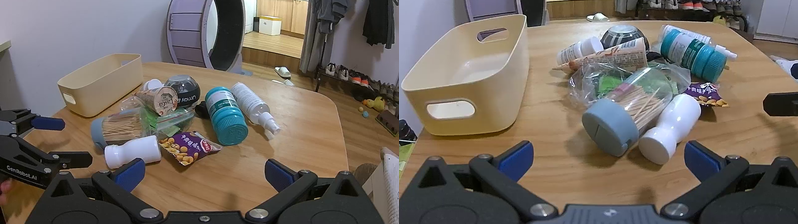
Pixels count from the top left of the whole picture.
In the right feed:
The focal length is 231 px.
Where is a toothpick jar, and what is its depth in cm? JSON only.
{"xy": [621, 116], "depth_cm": 18.1}
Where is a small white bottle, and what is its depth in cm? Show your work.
Location: (669, 128)
Edges: (658, 118), (683, 139)
Apparent size = sqrt((683 - 658)^2 + (139 - 118)^2) = 33 px
Physical size ≈ 2.9 cm
Depth = focal length * physical size / apparent size = 231 * 2.9 / 33 = 20.3 cm
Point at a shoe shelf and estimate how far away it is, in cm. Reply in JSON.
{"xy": [692, 5], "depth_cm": 180.4}
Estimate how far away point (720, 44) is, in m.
0.418
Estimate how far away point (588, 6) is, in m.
2.070
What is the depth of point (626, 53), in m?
0.252
